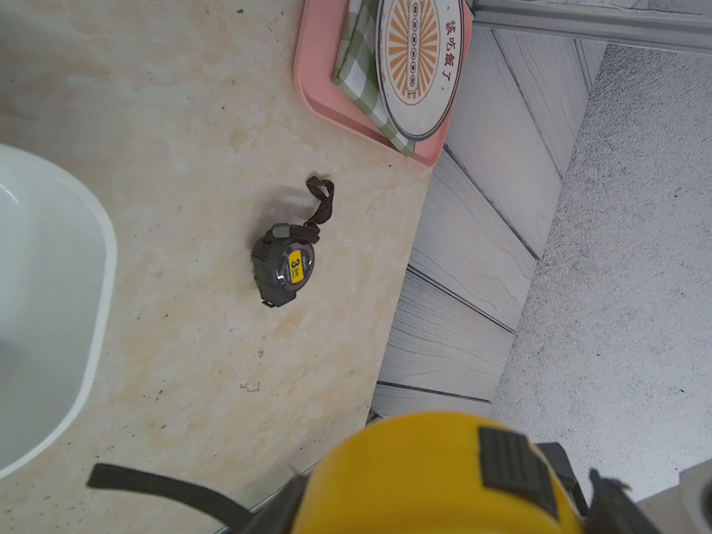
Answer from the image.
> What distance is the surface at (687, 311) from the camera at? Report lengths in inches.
Estimated at 18.1 inches.
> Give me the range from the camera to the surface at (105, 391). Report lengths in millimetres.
The surface at (105, 391) sits about 340 millimetres away.
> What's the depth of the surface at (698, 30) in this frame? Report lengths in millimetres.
About 409 millimetres from the camera.
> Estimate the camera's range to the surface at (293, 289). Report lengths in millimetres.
It's 415 millimetres away.
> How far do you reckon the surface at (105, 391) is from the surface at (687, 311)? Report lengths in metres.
approx 0.680 metres
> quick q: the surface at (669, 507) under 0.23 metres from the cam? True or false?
true
